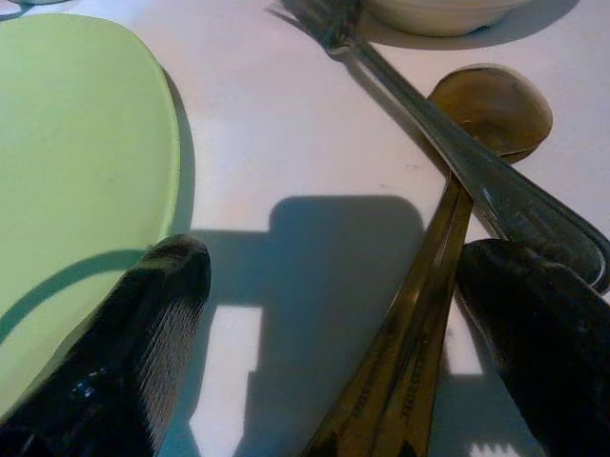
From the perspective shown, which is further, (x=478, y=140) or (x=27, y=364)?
(x=478, y=140)

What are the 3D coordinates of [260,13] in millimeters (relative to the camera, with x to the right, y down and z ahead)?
(-23, -106, 193)

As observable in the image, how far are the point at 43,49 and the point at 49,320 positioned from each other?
122mm

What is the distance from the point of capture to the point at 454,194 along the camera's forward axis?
11.7 cm

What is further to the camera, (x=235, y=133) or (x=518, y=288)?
(x=235, y=133)

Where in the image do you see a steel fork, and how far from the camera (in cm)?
(458, 153), 12.0 cm

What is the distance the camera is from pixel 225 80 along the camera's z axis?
163 millimetres

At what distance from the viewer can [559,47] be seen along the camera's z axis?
0.155 m

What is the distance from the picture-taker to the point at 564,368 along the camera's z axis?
64mm

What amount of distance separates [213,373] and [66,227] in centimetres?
7.2

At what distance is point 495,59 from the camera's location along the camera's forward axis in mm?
151

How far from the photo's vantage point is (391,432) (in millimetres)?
83

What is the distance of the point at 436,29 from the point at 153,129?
0.374 ft

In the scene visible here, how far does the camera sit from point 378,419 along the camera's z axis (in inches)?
3.39

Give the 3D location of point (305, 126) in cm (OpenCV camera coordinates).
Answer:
(0.0, -3.7, 14.4)

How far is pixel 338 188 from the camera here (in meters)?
0.126

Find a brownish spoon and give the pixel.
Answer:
(491, 109)

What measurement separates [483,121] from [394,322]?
0.258ft

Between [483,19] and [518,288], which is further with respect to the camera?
[483,19]
